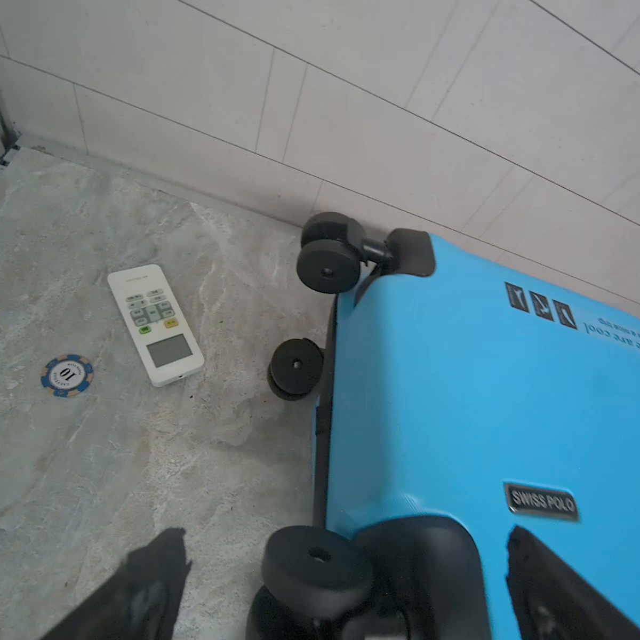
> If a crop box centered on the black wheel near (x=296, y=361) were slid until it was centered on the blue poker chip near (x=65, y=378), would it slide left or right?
left
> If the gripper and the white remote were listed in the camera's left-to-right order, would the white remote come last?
no
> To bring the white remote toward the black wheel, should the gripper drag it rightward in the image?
yes
